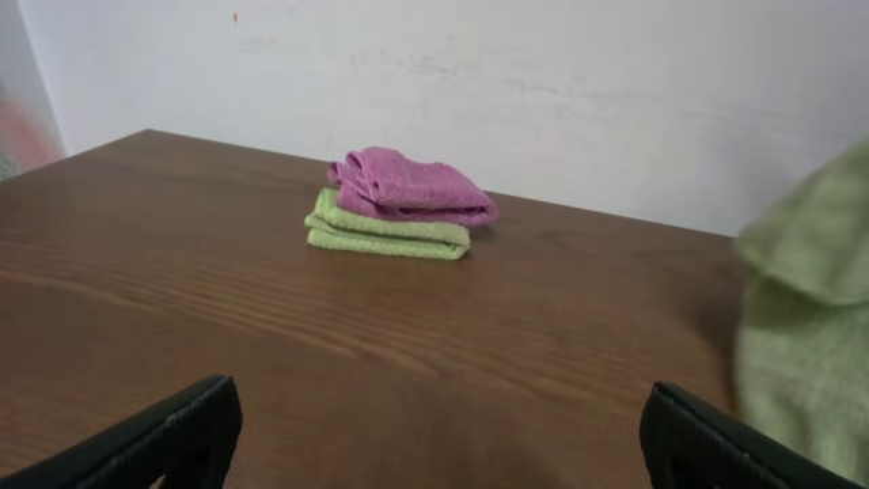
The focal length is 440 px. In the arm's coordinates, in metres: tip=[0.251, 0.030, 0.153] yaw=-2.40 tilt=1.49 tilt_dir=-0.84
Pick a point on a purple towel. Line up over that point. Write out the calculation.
Purple towel: pixel (397, 189)
Where the gripper would land: below the image
Error right in the image ≈ -0.027 m
Error up in the image ≈ 0.323 m
Image right, in the arm's axes = (cos(yaw), sin(yaw)) = (cos(-2.40), sin(-2.40)) = (-0.737, -0.675)
Image up, in the arm's axes = (-sin(yaw), cos(yaw)) = (0.675, -0.737)
Move = error right × image right + error up × image up = -0.027 × (-0.737, -0.675) + 0.323 × (0.675, -0.737) = (0.238, -0.220) m
New position = tip + move = (0.251, 0.030) + (0.238, -0.220) = (0.489, -0.190) m
Distance to move = √(0.238² + (-0.220)²) = 0.324 m
Lined up to begin with (within 0.02 m)? 0.324 ≥ 0.02, so no
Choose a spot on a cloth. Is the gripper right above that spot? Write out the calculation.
Cloth: pixel (345, 231)
Where the gripper would land: below the image
Error right in the image ≈ -0.073 m
Error up in the image ≈ 0.317 m
Image right, in the arm's axes = (cos(yaw), sin(yaw)) = (cos(-2.40), sin(-2.40)) = (-0.737, -0.675)
Image up, in the arm's axes = (-sin(yaw), cos(yaw)) = (0.675, -0.737)
Move = error right × image right + error up × image up = -0.073 × (-0.737, -0.675) + 0.317 × (0.675, -0.737) = (0.268, -0.184) m
New position = tip + move = (0.251, 0.030) + (0.268, -0.184) = (0.519, -0.154) m
Distance to move = √(0.268² + (-0.184)²) = 0.325 m
Lined up (within 0.02 m)? 0.325 ≥ 0.02, so no
